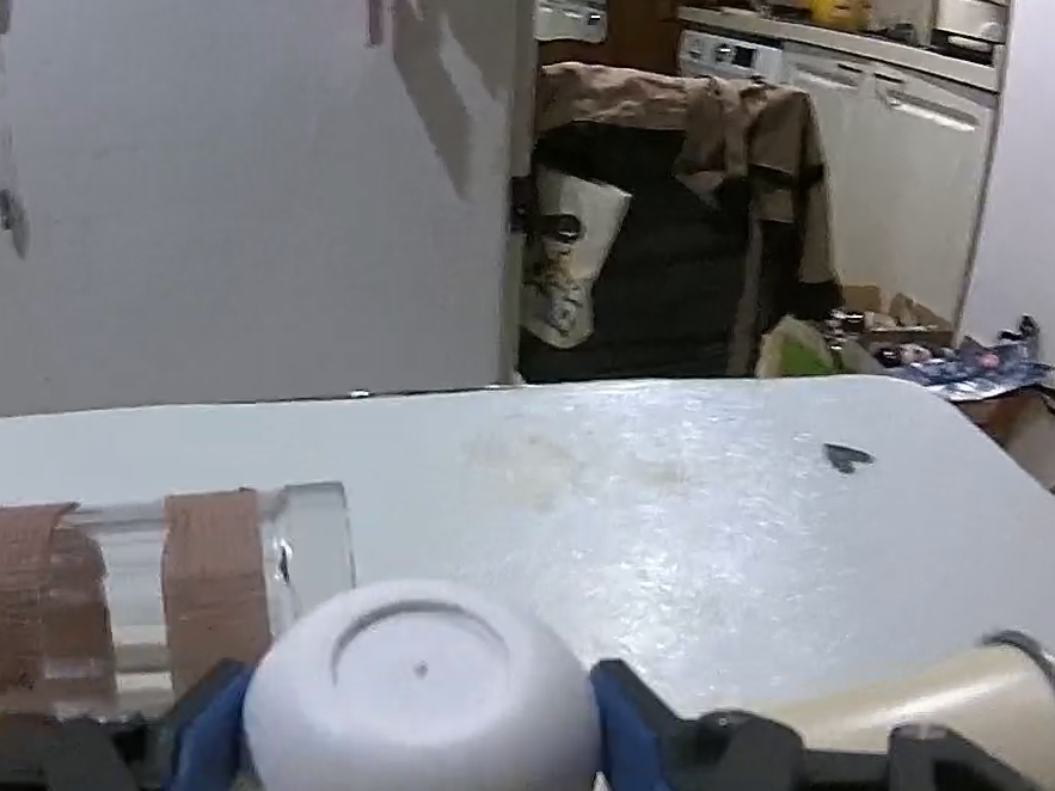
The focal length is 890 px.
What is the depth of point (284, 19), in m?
0.871
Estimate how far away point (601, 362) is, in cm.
117.3
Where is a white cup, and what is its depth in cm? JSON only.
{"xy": [418, 741], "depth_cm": 10.6}
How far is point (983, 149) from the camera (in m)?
1.447
